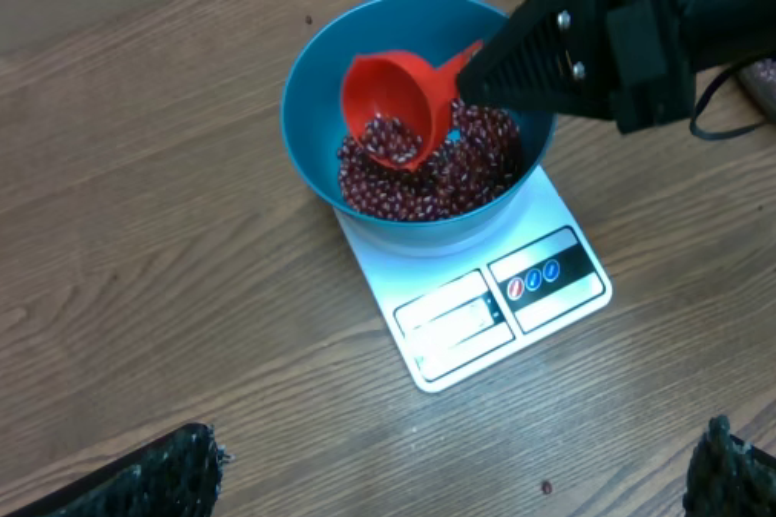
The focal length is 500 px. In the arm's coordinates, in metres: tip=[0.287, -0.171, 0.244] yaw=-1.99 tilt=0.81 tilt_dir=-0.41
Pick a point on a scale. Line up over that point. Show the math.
Scale: at (491, 299)
Going straight down, the gripper lands at: (463, 460)
Error right in the image: about 0.019 m
Error up in the image: about 0.105 m
Image right, in the arm's axes = (cos(yaw), sin(yaw)) = (cos(-1.99), sin(-1.99)) = (-0.407, -0.913)
Image up, in the arm's axes = (-sin(yaw), cos(yaw)) = (0.913, -0.407)
Move = error right * image right + error up * image up = 0.019 * (-0.407, -0.913) + 0.105 * (0.913, -0.407) = (0.088, -0.060) m
New position = tip + move = (0.287, -0.171) + (0.088, -0.060) = (0.375, -0.231) m
Distance to move = sqrt(0.088^2 + (-0.060)^2) = 0.107 m
Already lined up (within 0.02 m)? 0.107 >= 0.02, so no
